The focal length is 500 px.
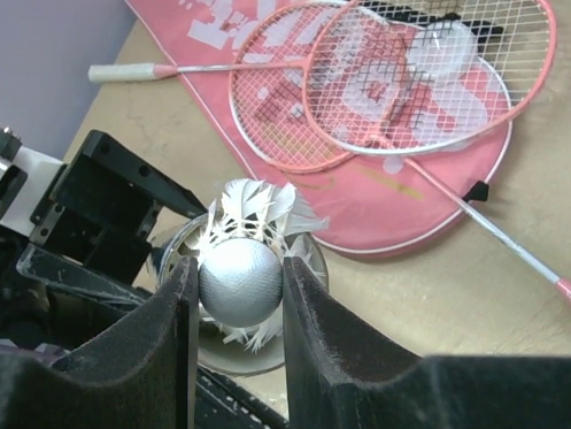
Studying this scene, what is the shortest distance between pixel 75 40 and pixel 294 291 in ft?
2.673

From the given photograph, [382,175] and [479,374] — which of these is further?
[382,175]

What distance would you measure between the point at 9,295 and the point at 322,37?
431mm

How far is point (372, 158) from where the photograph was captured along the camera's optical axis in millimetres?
500

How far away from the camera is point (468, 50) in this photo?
466 millimetres

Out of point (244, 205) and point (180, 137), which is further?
point (180, 137)

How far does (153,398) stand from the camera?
0.063m

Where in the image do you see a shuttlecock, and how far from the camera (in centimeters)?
(246,246), 14.3 centimeters

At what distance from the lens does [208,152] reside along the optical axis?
631mm

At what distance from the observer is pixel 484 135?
44.4 cm

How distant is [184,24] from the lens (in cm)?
71.5

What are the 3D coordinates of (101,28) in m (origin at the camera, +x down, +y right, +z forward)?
(-0.314, -0.310, 0.816)

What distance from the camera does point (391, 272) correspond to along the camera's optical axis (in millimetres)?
466

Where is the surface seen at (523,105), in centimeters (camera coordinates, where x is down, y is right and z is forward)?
(-8.9, 19.2, 41.9)

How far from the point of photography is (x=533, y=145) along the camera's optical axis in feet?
1.449

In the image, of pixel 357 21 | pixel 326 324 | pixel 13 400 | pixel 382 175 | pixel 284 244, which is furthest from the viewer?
pixel 357 21

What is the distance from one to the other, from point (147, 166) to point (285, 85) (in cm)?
26.7

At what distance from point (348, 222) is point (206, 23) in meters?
0.382
